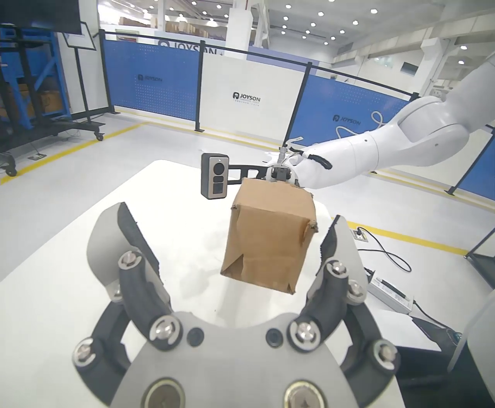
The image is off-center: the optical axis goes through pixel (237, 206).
(1) quick one: x, y, z of the blue fence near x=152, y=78 from the camera in cm? axes x right, y down, z forward.
Solution: [-124.4, -191.0, 264.1]
